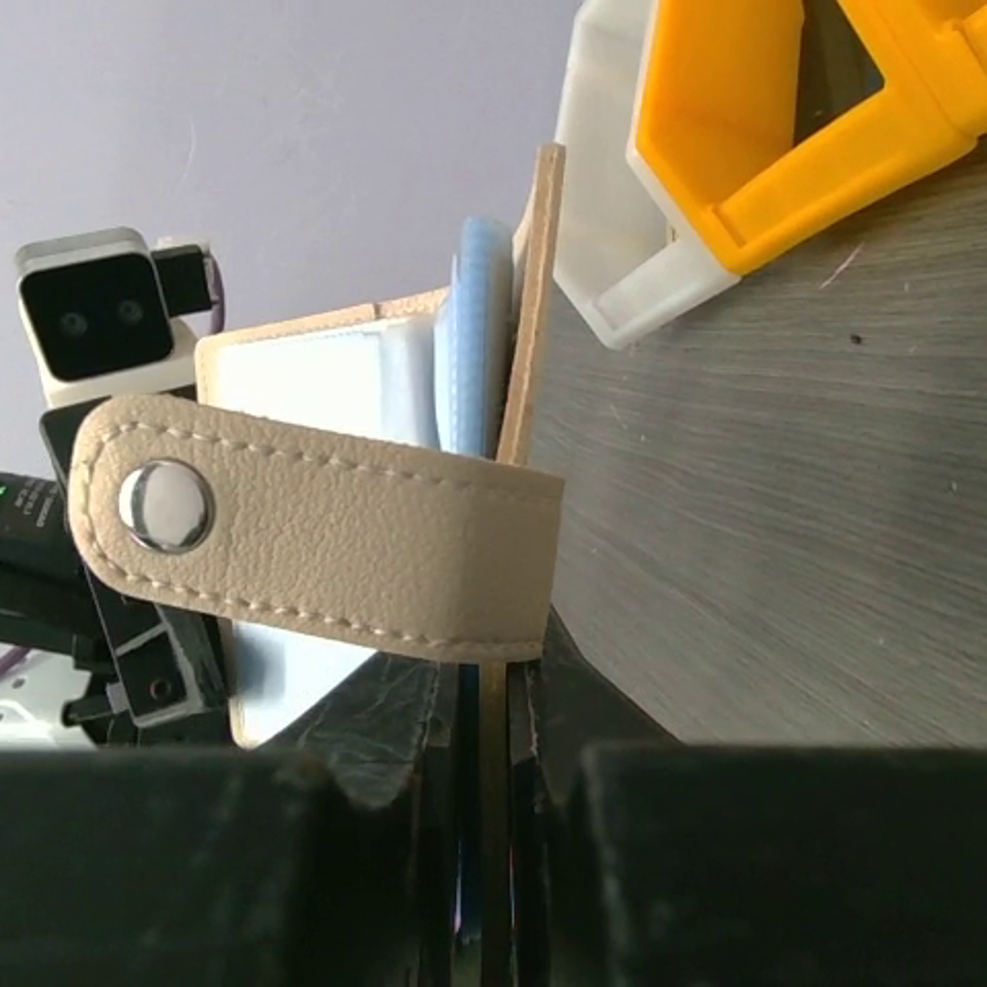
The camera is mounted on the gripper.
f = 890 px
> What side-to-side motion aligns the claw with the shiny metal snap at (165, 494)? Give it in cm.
3.0 centimetres to the left
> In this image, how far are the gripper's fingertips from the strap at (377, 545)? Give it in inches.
2.5 inches
